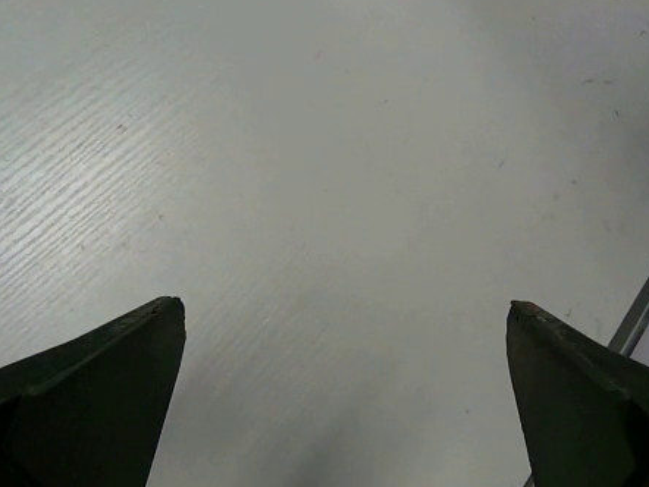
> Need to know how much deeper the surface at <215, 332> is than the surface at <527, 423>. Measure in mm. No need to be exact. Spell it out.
two hundred one millimetres
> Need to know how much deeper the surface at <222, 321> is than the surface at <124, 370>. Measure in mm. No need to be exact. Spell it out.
two hundred eleven millimetres
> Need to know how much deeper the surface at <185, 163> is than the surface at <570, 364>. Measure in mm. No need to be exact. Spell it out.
two hundred thirty-three millimetres
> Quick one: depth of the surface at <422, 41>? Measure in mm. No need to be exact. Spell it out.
three hundred ninety-four millimetres
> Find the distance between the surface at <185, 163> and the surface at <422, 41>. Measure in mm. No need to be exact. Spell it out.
one hundred eighty-four millimetres
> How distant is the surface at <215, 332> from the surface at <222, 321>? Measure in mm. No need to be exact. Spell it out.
seven millimetres
